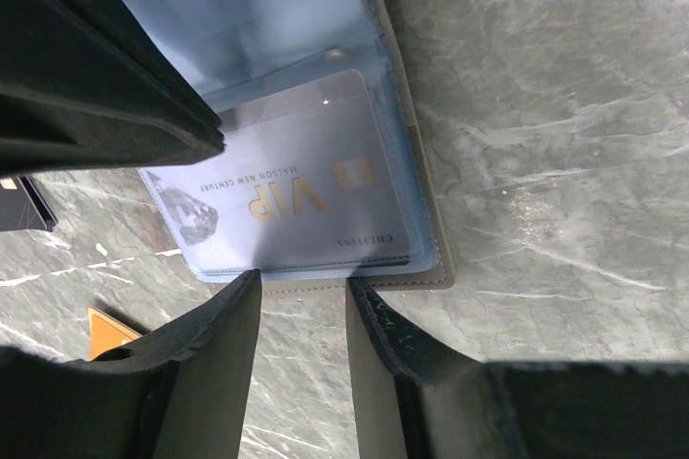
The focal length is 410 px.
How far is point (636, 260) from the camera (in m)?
0.114
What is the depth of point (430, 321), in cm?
15.4
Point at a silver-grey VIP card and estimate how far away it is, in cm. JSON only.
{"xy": [285, 205], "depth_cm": 12.8}
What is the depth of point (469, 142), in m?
0.114
